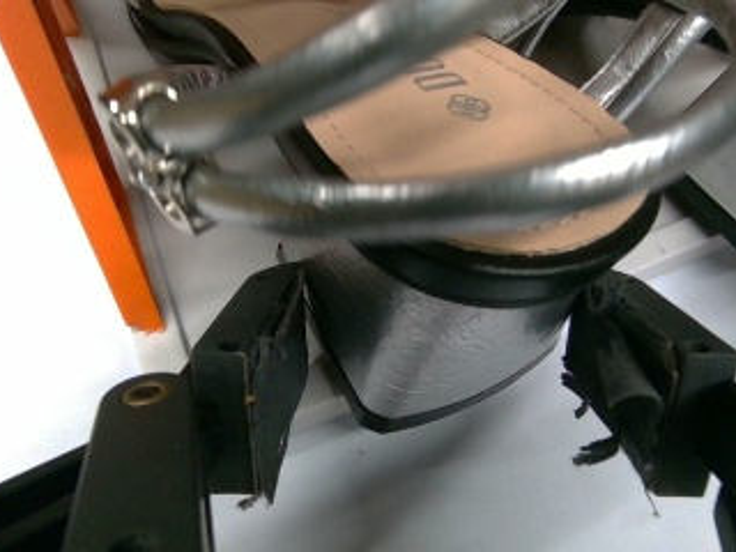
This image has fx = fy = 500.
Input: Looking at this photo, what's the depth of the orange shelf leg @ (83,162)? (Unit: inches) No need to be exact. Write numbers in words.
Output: Four inches
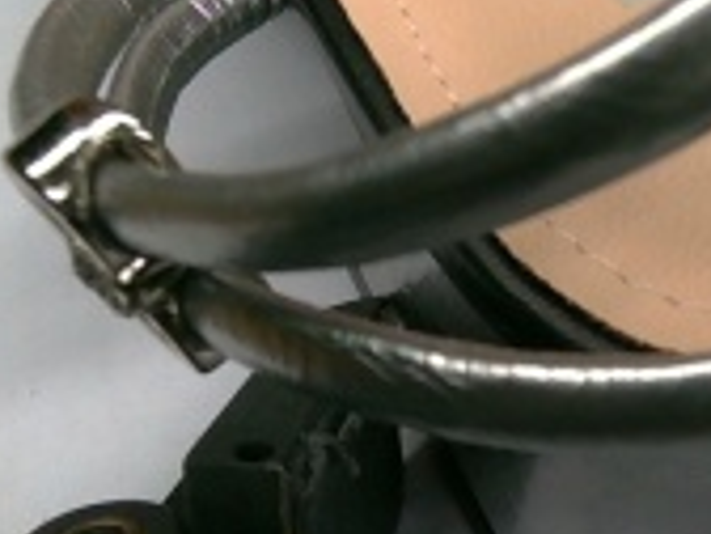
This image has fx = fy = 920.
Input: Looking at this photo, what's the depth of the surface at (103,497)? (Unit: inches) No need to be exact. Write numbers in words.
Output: Four inches
